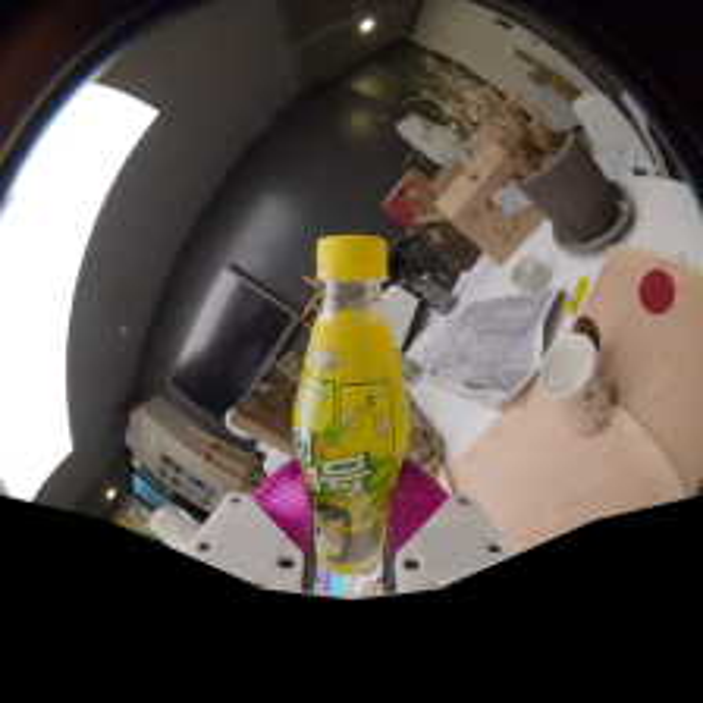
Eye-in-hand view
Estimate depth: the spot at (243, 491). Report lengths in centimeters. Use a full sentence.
The range from the camera to the spot at (243, 491) is 245 cm.
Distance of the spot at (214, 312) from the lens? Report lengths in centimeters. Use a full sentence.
Seen from the camera, the spot at (214, 312) lies at a depth of 240 cm.
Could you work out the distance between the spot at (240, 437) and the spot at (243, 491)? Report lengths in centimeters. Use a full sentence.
The straight-line distance between the spot at (240, 437) and the spot at (243, 491) is 65 cm.
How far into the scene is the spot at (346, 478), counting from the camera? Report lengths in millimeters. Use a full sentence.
The spot at (346, 478) appears at a camera distance of 106 mm.
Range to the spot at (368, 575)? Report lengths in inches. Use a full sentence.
Measured from the camera, the spot at (368, 575) is 16 in away.
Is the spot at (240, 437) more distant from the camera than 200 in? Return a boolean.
False
